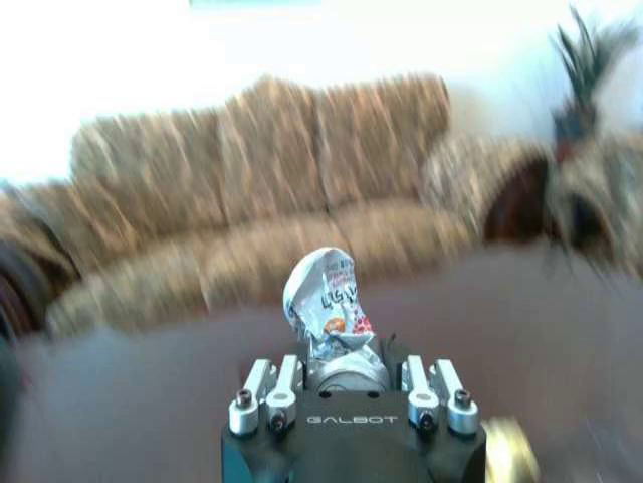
Can you measure pixel x=111, y=313 to pixel x=231, y=110?
(A) 68 centimetres
(B) 98 centimetres
(C) 203 centimetres
(D) 141 centimetres
B
What depth does the camera see pixel x=74, y=128 at?
(A) 165 centimetres
(B) 86 centimetres
A
How far is pixel x=231, y=110 from me, looking through this camera?
(A) 85 centimetres
(B) 176 centimetres
B
What depth would a depth sensor at the camera report for pixel x=289, y=94?
(A) 362 centimetres
(B) 730 centimetres
(C) 179 centimetres
(D) 1471 centimetres
C
Given 76 centimetres, is pixel x=76, y=63 nearer the camera than that?
(A) Yes
(B) No
B
Could you check if pixel x=111, y=313 is closer to the camera than 60 centimetres?
(A) Yes
(B) No
B
